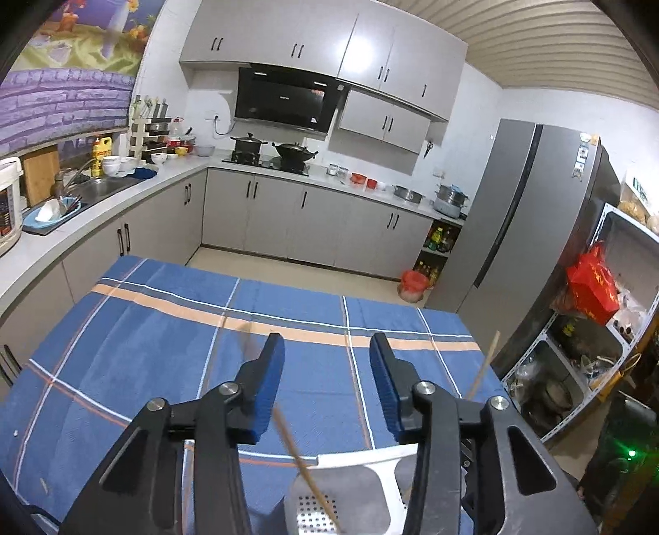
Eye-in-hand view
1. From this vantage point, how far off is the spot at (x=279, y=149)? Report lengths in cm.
189 cm
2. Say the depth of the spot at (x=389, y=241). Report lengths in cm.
218 cm
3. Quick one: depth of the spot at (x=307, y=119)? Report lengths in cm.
193 cm
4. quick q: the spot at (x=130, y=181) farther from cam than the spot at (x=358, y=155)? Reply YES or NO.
NO
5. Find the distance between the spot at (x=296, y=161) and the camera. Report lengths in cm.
197 cm
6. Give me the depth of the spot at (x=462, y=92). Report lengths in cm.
193 cm
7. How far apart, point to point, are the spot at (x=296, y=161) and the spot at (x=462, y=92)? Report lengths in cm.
201 cm
